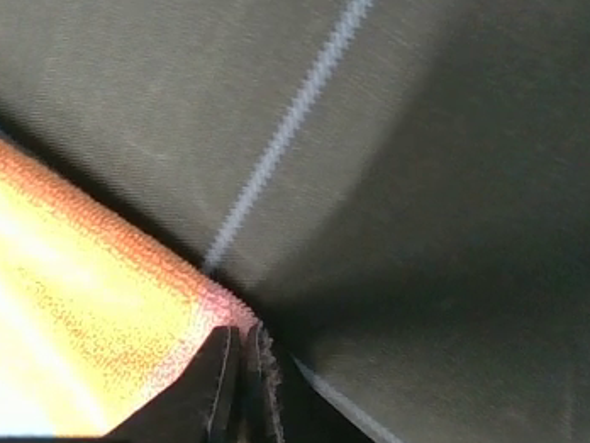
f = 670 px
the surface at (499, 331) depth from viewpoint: 129 millimeters
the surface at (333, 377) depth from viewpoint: 148 millimeters
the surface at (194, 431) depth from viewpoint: 84 millimeters
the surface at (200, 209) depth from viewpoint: 146 millimeters
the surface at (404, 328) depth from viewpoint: 137 millimeters
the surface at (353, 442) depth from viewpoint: 82 millimeters
